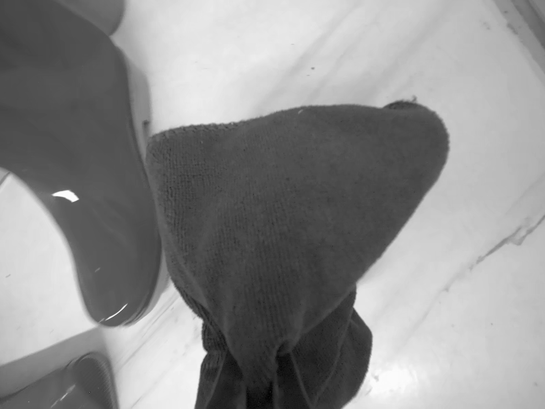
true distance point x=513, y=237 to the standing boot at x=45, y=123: 31 cm
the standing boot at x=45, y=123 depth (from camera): 14 cm
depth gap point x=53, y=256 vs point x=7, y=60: 11 cm
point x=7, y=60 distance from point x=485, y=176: 31 cm
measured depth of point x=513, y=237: 15 cm
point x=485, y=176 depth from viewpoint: 16 cm
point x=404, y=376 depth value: 16 cm
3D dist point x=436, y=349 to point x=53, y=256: 37 cm
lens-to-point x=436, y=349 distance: 16 cm
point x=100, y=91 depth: 18 cm
